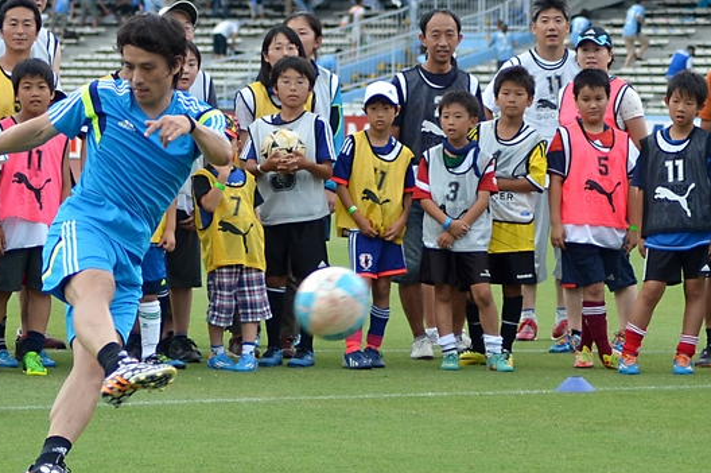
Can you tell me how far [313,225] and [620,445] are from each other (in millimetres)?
6587

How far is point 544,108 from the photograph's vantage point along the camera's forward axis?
21.7 metres

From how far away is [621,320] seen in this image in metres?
21.7

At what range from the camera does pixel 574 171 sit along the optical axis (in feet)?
65.0

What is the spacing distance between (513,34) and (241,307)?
51820mm

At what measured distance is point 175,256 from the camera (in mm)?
20493

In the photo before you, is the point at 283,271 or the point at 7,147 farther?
the point at 283,271

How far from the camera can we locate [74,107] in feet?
39.8

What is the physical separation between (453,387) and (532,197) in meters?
2.88

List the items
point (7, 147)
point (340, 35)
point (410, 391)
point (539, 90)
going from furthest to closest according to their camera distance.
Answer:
1. point (340, 35)
2. point (539, 90)
3. point (410, 391)
4. point (7, 147)

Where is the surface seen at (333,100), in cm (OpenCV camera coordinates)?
(-17, -105, 2118)

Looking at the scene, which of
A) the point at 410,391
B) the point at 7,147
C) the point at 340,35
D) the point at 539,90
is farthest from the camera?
the point at 340,35

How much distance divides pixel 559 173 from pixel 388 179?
4.15ft

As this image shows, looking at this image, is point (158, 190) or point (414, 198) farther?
point (414, 198)

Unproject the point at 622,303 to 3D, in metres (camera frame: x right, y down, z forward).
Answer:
(2.10, 0.53, 21.62)

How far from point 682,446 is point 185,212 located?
24.6 ft

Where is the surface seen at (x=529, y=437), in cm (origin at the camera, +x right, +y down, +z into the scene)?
(90, 103, 1413)

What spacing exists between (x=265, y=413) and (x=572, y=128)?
5.14 meters

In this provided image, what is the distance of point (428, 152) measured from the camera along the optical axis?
20.1 metres

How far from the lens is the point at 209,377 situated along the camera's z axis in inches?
737

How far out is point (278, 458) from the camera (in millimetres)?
12971

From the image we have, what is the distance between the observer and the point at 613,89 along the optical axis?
69.8 ft
